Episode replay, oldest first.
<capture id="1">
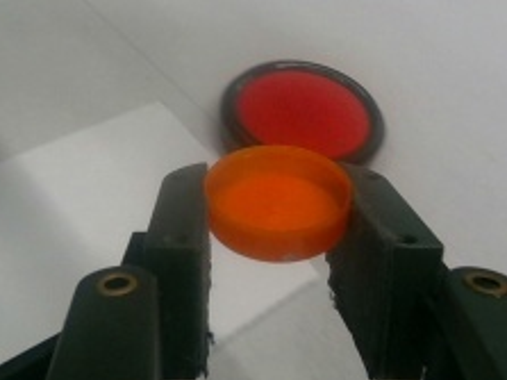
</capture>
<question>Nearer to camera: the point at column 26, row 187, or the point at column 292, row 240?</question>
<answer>Should be the point at column 292, row 240.</answer>
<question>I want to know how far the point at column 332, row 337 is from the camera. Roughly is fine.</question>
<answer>16 centimeters, roughly.</answer>
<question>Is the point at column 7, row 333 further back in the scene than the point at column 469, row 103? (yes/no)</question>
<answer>no</answer>
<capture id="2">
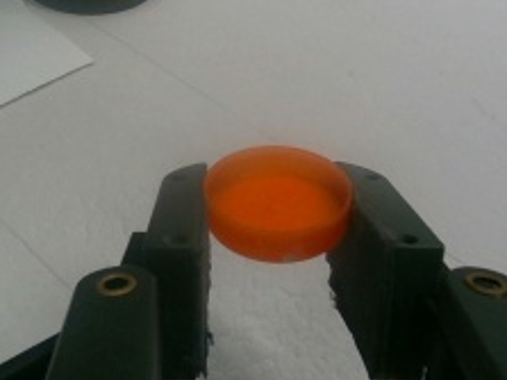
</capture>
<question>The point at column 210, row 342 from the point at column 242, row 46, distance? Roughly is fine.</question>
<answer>It comes to 14 centimeters.</answer>
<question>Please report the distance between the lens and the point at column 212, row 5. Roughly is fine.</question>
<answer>That's 24 centimeters.</answer>
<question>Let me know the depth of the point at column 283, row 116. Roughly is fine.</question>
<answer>I'd estimate 20 centimeters.</answer>
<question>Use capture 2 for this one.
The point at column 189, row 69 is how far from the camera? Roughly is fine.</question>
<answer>The point at column 189, row 69 sits about 21 centimeters away.</answer>
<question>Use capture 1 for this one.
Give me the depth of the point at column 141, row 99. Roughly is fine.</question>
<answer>That's 22 centimeters.</answer>
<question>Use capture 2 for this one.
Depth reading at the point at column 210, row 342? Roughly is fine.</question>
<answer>I'd say 14 centimeters.</answer>
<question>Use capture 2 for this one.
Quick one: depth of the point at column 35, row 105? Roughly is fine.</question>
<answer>Looks like 18 centimeters.</answer>
